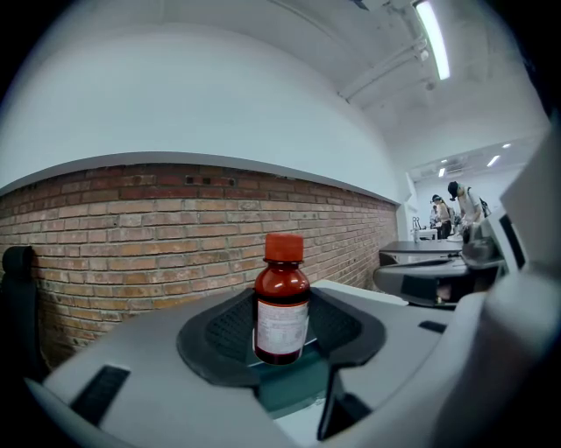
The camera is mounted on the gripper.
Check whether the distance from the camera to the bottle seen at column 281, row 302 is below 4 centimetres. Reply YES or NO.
NO
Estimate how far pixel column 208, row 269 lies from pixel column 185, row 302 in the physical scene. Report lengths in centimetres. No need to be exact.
18
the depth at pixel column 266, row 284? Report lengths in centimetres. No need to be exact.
9
